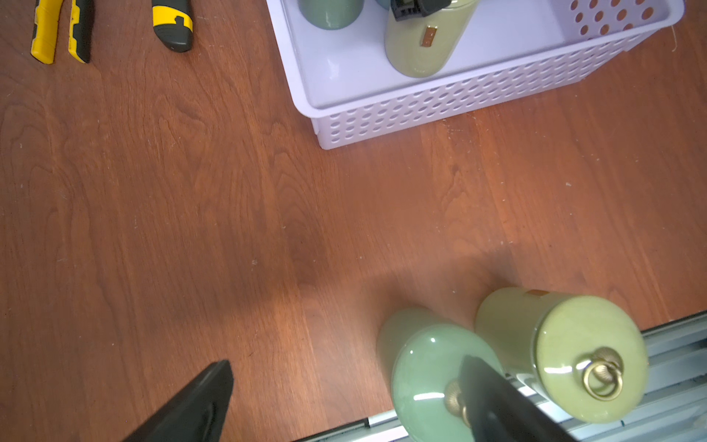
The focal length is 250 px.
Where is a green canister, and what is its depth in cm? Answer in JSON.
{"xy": [565, 341], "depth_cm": 16.8}
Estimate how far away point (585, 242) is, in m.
0.269
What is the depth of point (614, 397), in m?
0.157
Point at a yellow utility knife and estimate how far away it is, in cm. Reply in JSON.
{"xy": [173, 23], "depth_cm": 26.7}
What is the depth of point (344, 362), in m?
0.249
